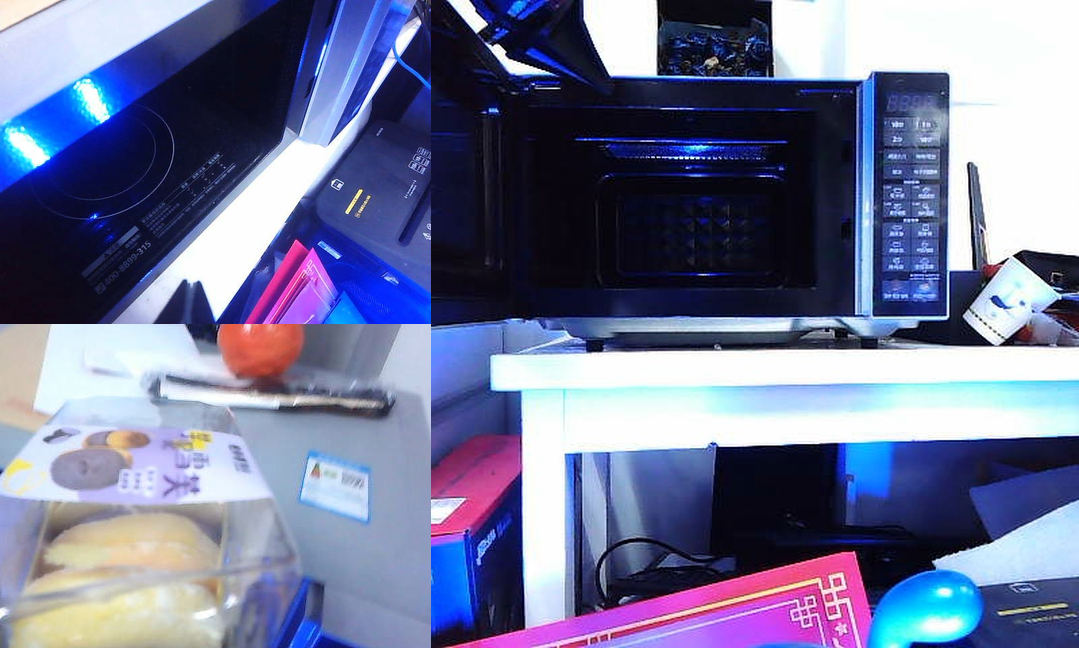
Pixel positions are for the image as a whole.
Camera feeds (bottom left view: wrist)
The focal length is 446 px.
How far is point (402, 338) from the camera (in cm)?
54.2
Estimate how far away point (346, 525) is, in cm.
28.1
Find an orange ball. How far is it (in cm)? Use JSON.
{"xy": [261, 333], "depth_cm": 38.6}
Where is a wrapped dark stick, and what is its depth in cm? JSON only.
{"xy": [272, 396], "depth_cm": 38.4}
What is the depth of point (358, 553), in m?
0.263
